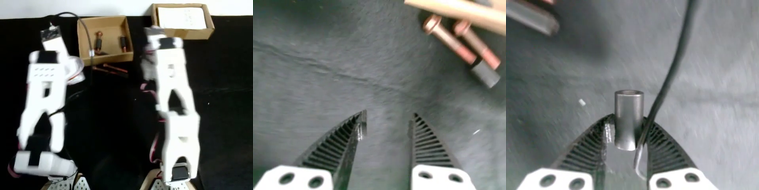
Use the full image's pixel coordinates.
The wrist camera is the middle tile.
**Camera distance of the cardboard box at 458,10? (in cm) Answer in a sentence.**
The cardboard box at 458,10 sits about 16.6 centimetres away.

**Between pixel 284,122 and pixel 467,182, which is at greater depth? Answer in a sentence.**
I think pixel 284,122.

**Is pixel 260,125 more in the foreground than pixel 339,155? Write 1 for yes and 0 for no.**
0

**Camera distance of pixel 403,30? (in cm) Tell me briefly.**
Maybe 19.6 centimetres.

**What depth does the camera see the grey sleeve at 485,75 at? (in cm) Answer in a sentence.**
That's 20.8 centimetres.

**What's the depth of pixel 340,163 in this frame? (in cm) Answer in a sentence.**
It's roughly 8.5 centimetres from the lens.

